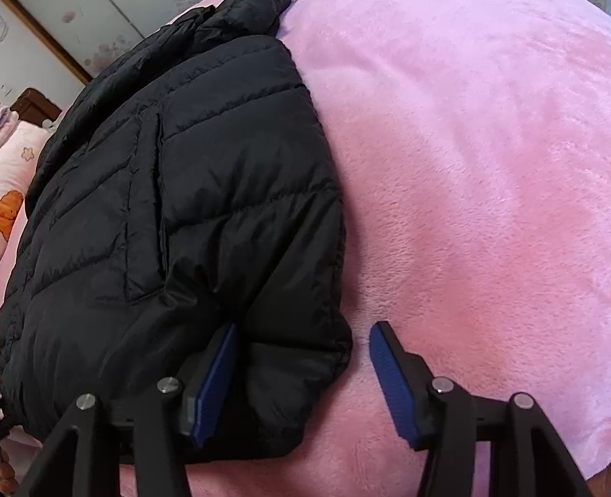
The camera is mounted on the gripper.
Tell me the distance from the viewpoint to the surface at (x=135, y=257). I need it in millimeters.
Answer: around 106 mm
Would the surface at (x=543, y=331) be more than 40 mm from the camera in this shot?
Answer: yep
Say the depth of the surface at (x=59, y=230). I need it in millimeters.
Answer: around 157 mm
